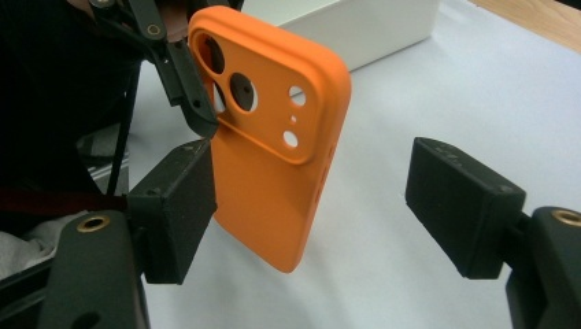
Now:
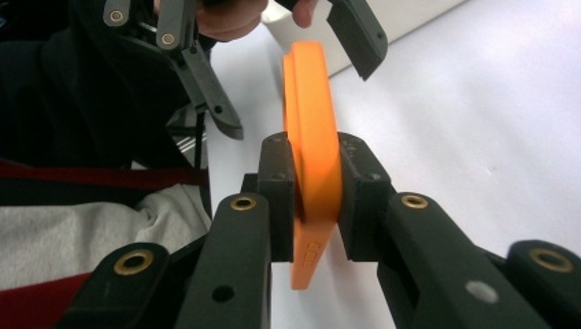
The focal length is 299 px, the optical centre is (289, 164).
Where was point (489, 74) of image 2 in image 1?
[397, 119]
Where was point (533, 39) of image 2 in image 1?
[426, 96]
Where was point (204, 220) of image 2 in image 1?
hidden
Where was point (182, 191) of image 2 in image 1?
hidden
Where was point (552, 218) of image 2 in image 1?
hidden
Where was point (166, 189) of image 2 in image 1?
[69, 217]
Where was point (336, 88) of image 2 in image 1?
hidden
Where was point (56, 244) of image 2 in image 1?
out of view
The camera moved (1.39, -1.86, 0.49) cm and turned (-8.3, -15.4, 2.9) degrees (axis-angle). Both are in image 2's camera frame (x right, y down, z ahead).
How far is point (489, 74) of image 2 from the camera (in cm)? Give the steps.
In image 1: (397, 119)
Lens distortion: small
Without the rotation = (397, 119) rotated by (8.3, 15.4, -2.9) degrees = (503, 54)
Disparity in y = 54 − 74 = -20 px
Pixels from centre = 54 − 164 = -110 px
Depth = (focal length × move down − pixels from centre × move ahead) / disparity = (299 × (-1.86) − (-110) × 0.49) / (-20) = (-556.14 − (-53.9)) / (-20) = -502.24 / (-20) = 25.1 cm
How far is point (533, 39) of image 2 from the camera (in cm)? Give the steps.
In image 1: (426, 96)
Lens distortion: small
Without the rotation = (426, 96) rotated by (8.3, 15.4, -2.9) degrees = (546, 19)
Disparity in y = 19 − 39 = -20 px
Pixels from centre = 19 − 164 = -145 px
Depth = (focal length × move down − pixels from centre × move ahead) / disparity = (299 × (-1.86) − (-145) × 0.49) / (-20) = (-556.14 − (-71.05)) / (-20) = -485.09 / (-20) = 24.3 cm
